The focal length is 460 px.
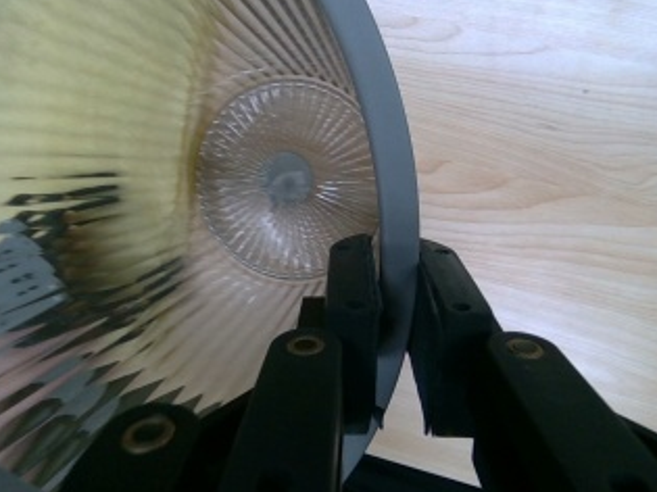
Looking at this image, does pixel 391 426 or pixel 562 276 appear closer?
pixel 562 276

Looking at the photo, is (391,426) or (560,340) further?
(391,426)

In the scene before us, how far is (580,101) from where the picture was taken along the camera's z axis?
1.065 ft

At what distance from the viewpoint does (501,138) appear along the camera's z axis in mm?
340

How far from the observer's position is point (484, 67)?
333 millimetres

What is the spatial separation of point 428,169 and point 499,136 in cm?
5.9

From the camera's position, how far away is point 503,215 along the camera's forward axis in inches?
13.78

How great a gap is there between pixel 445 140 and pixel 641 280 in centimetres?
18.7

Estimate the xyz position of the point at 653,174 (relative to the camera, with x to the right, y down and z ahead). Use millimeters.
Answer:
(242, -54, 324)

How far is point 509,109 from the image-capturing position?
335 mm

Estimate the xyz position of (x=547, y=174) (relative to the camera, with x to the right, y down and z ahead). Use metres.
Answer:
(0.168, -0.055, 0.338)

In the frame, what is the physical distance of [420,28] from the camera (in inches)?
13.25

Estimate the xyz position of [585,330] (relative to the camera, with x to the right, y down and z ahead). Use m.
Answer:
(0.207, 0.068, 0.354)

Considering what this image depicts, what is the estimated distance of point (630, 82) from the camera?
1.037 ft

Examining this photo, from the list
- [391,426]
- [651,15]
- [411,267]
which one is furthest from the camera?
[391,426]

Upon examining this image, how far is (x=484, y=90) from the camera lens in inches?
13.23

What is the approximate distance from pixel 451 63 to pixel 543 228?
14.5cm

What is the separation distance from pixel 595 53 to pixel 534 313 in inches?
7.92

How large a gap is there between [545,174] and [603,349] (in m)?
0.15

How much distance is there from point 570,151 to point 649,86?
69mm

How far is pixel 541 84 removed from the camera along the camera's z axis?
0.33m

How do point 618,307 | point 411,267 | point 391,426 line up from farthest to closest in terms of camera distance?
point 391,426
point 618,307
point 411,267

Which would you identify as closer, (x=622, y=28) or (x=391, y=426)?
(x=622, y=28)
